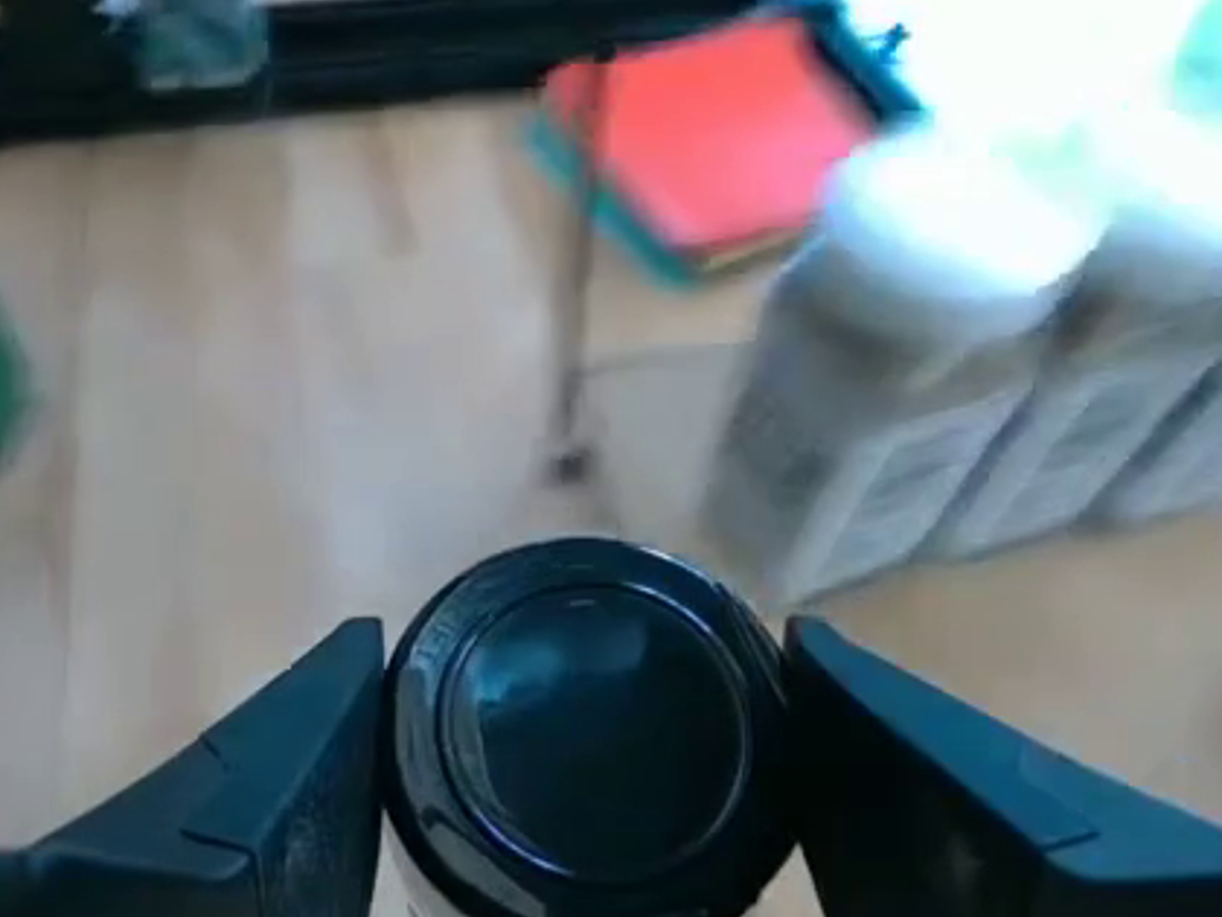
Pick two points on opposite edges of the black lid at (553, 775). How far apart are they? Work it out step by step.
Actual size: about 3.9 cm
Opposite edges: (384, 787), (784, 761)
Apparent size = sqrt((784 - 384)^2 + (787 - 761)^2) = 401 px
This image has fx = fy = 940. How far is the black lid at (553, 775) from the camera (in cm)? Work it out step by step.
Depth = focal length * actual size / apparent size = 940 * 3.9 / 401 = 9.1 cm
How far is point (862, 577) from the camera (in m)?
0.236
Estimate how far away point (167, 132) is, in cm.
43.0
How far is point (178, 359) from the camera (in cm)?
34.5
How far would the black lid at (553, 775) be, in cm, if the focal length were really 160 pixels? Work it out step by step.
Depth = focal length * actual size / apparent size = 160 * 3.9 / 401 = 1.6 cm
